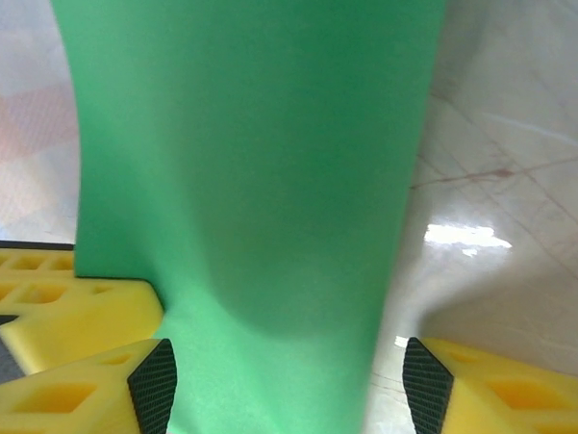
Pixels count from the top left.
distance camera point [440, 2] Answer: approximately 0.058 m
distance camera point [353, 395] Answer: approximately 0.116 m
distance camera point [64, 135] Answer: approximately 0.153 m
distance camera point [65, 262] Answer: approximately 0.124 m
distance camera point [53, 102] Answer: approximately 0.146 m
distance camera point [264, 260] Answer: approximately 0.099 m
